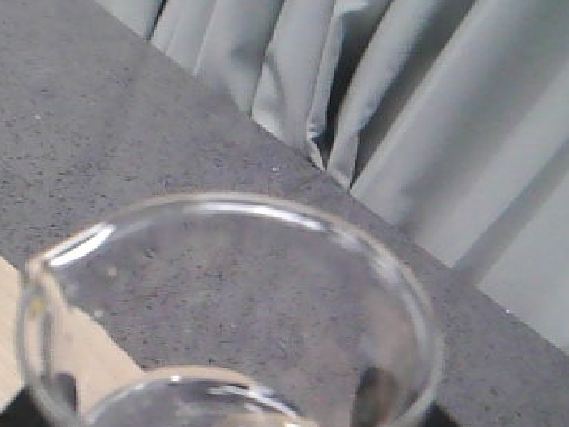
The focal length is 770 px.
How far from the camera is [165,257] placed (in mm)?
117

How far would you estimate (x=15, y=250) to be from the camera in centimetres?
42.3

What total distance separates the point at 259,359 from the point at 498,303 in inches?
20.46

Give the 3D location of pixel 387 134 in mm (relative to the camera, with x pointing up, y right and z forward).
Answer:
(65, 83, 642)

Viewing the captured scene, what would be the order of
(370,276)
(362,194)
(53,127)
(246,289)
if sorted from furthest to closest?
(362,194) > (53,127) > (246,289) > (370,276)

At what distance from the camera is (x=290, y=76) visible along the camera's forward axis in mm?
653

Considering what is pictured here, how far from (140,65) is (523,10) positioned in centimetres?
30.9

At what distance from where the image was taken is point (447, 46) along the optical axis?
58.9 centimetres

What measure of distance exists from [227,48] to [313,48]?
84mm

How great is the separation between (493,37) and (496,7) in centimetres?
2.1

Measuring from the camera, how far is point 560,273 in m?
0.63

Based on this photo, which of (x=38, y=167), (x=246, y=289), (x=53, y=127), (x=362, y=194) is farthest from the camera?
(x=362, y=194)

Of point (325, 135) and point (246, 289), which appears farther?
point (325, 135)

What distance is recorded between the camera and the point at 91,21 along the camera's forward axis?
0.69m

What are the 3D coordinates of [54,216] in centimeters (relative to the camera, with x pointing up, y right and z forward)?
(-0.2, -13.9, 46.2)

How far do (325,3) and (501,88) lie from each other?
147 millimetres

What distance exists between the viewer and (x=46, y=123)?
535mm

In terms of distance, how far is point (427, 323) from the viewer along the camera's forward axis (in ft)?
0.33

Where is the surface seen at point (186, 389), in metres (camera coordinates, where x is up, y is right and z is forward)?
(-0.035, -0.019, 0.152)

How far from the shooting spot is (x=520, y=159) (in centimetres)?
62.2

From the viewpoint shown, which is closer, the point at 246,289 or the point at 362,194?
the point at 246,289

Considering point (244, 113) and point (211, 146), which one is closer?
point (211, 146)

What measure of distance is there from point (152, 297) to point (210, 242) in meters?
0.02
